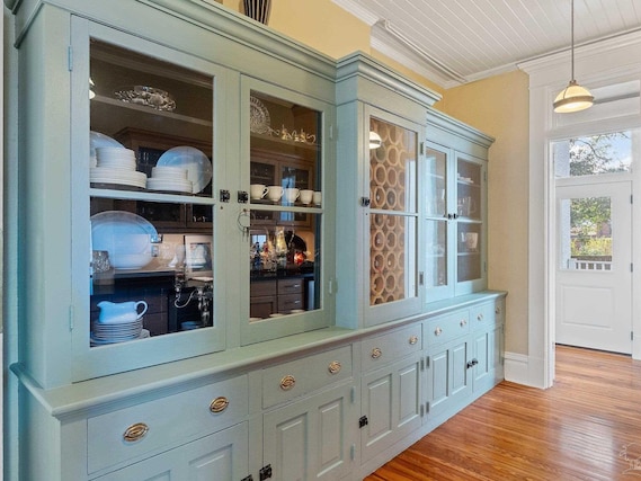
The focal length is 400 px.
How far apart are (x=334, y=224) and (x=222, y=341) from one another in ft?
2.94

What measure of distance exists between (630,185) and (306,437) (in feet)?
15.1

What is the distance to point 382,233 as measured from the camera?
245cm

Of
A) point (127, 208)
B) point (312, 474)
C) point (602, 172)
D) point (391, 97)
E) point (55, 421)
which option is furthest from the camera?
point (602, 172)

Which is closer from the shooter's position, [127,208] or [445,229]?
[127,208]

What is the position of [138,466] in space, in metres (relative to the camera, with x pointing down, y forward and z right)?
(0.76, 1.35, -0.62)

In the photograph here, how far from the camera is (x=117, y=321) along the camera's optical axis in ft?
4.88

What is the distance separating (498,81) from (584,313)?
119 inches

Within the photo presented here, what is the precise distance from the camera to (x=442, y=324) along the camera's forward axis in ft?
9.57

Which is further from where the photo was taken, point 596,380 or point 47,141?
point 596,380

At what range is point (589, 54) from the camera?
11.0ft

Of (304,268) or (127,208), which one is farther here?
(304,268)

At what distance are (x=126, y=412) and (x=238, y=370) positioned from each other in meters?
0.43

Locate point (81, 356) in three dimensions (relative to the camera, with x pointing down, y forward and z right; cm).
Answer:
(39, 135, -80)

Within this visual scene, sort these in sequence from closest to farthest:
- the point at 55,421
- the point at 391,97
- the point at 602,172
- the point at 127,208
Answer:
the point at 55,421 → the point at 127,208 → the point at 391,97 → the point at 602,172

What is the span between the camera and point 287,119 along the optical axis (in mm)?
2079

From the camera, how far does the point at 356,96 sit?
218cm

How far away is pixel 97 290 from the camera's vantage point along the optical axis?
1.45 m

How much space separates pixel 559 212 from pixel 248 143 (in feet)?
14.8

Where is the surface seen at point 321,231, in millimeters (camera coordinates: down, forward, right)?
(-50, 2189, 7)

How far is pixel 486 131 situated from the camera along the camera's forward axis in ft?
13.1

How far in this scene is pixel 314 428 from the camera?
1.94 meters

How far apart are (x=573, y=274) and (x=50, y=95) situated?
5.46 metres
